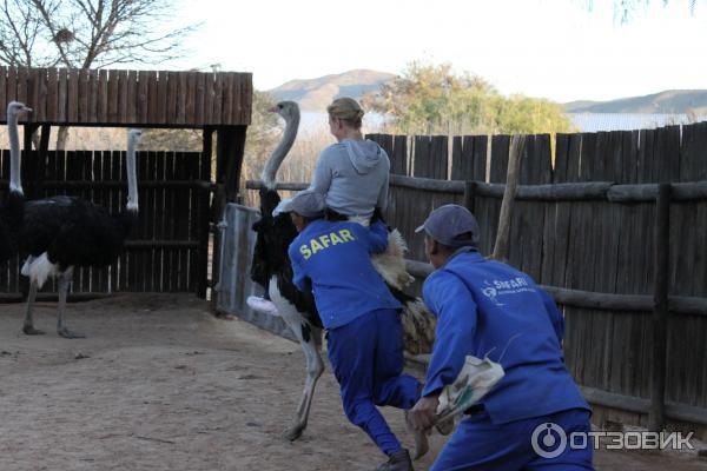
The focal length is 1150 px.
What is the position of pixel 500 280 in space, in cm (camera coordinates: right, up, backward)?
(50, -16, -394)

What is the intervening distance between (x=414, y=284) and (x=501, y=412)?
5593 millimetres

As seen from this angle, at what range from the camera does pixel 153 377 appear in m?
8.17

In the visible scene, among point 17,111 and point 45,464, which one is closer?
point 45,464

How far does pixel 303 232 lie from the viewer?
582cm

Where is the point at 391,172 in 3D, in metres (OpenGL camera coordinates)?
(0.33, 0.54, -9.80)

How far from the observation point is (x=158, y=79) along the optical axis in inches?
472

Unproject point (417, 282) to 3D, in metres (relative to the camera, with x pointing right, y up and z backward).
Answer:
(0.52, -0.38, -9.34)

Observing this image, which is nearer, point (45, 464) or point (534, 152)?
point (45, 464)

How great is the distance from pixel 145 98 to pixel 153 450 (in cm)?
640

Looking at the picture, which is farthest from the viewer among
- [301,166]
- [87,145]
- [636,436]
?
[87,145]

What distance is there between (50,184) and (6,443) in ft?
24.5

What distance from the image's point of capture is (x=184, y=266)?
550 inches

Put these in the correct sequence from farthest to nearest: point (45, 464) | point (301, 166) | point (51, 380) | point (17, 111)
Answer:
point (301, 166), point (17, 111), point (51, 380), point (45, 464)

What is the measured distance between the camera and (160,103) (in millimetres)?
11930

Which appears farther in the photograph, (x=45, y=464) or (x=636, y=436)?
(x=636, y=436)

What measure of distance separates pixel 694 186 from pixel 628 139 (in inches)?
26.7

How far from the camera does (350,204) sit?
19.8 feet

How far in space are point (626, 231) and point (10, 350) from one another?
5504 mm

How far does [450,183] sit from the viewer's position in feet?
28.9

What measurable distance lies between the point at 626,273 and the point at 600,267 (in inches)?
9.1

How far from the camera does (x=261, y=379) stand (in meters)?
8.14

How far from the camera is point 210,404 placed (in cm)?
727
